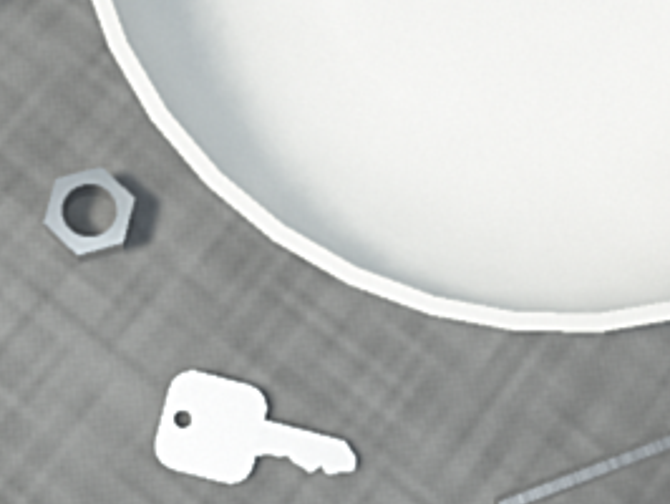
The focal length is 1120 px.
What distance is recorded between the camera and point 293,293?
0.229m

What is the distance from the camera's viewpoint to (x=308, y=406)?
225 mm

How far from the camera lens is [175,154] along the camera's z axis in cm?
23.1

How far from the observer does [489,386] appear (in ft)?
0.762

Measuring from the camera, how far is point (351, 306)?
0.757ft

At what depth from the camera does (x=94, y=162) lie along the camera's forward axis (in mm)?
228

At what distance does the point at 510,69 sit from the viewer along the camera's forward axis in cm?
24.4

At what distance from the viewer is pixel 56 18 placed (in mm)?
233
